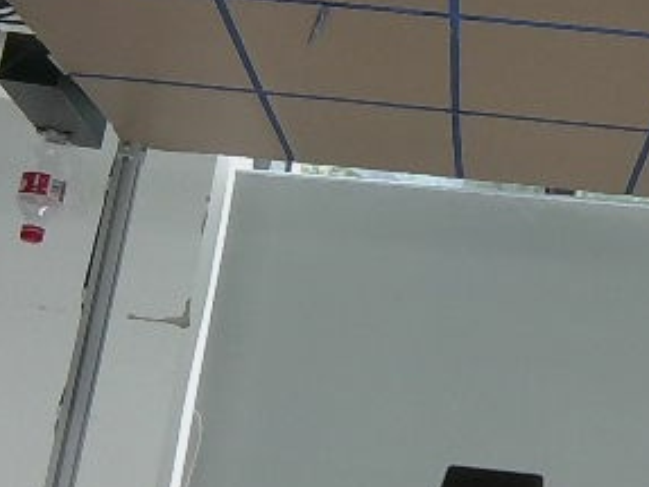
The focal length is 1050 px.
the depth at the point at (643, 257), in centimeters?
249.5

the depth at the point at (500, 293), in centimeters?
251.8

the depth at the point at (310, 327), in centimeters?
255.6

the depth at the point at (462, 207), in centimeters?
258.7

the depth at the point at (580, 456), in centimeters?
239.6

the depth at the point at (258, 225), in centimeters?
264.0

